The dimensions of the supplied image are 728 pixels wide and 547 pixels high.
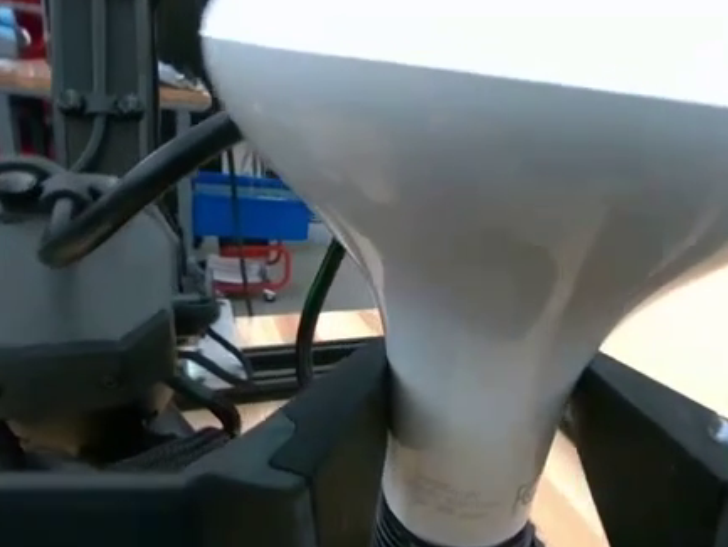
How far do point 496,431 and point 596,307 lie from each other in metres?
0.030

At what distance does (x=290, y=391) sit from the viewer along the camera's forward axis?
1.739 ft

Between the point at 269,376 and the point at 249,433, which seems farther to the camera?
the point at 269,376

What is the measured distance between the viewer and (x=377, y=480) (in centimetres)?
8.9

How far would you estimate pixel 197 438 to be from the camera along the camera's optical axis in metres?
0.224

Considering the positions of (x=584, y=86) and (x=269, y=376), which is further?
(x=269, y=376)

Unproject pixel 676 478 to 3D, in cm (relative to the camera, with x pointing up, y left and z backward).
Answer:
(-2.6, -3.9, -6.3)

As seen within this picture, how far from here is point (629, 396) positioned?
7.6 cm

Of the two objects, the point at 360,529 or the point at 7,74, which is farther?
the point at 7,74

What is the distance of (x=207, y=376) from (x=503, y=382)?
0.466 metres

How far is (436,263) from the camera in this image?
69mm

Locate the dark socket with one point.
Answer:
(453,546)

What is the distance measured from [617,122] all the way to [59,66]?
0.301 m

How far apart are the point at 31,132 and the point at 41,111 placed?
0.304 ft

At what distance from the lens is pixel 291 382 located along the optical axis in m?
0.531

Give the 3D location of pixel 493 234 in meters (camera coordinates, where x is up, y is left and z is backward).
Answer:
(0.005, -0.015, -0.062)

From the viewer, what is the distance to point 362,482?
0.078 metres

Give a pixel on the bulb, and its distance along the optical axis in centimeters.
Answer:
(564, 148), 5.2 centimeters

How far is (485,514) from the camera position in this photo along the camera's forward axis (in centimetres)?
9.9
